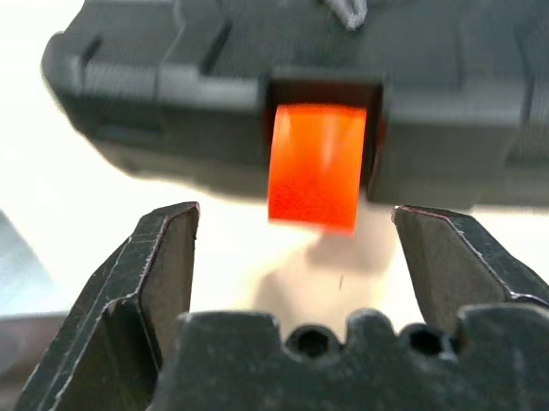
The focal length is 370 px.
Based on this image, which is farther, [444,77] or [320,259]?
[320,259]

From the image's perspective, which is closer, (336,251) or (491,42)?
(491,42)

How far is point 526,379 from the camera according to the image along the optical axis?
45mm

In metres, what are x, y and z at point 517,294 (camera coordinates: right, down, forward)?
(0.040, 0.014, 0.061)

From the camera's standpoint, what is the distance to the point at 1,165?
0.670 feet

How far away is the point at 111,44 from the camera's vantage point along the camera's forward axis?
0.14 m

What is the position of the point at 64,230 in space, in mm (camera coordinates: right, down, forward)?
(-98, 12, 174)

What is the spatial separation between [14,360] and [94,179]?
0.20 m

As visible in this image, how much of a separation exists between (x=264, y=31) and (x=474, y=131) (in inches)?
2.97

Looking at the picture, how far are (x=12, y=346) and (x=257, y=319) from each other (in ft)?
1.10

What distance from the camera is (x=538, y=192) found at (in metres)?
0.12

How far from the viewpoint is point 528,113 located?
0.10 metres

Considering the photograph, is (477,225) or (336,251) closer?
(477,225)

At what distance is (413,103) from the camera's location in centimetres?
10.5

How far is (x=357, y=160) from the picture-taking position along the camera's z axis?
0.10m

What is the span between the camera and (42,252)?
0.17 meters

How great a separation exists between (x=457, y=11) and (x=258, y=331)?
125mm
